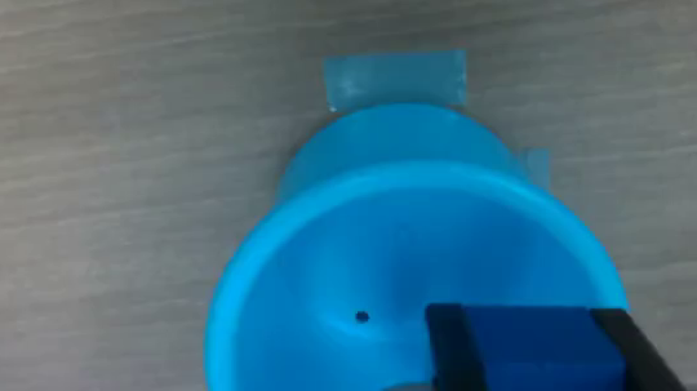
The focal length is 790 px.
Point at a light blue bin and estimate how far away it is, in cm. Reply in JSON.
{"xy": [407, 210], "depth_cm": 24.9}
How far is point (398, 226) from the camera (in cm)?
25.1
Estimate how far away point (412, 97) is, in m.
0.245
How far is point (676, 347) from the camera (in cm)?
27.1
